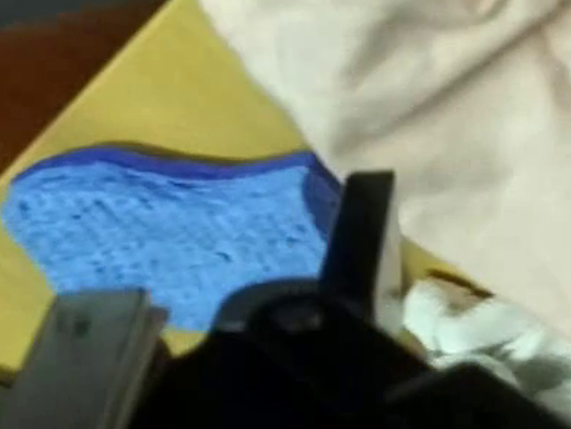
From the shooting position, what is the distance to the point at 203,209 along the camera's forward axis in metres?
0.325

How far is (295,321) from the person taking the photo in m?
0.117

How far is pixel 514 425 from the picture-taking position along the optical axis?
90 mm

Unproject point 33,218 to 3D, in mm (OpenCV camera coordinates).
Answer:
(-75, 0, 353)

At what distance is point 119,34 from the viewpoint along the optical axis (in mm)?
672

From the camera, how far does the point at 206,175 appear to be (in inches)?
12.91

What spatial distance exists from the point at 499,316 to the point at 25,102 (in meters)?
0.361

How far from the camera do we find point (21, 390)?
4.38 inches

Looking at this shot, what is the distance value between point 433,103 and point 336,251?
130 millimetres

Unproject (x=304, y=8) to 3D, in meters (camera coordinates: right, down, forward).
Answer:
(0.005, -0.050, 0.260)

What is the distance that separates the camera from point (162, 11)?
315 mm

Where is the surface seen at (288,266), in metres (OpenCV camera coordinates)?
(0.002, 0.015, 0.330)

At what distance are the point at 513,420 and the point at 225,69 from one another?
0.236 metres

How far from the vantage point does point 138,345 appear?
4.53 inches

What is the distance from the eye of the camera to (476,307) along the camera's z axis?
32.1 cm
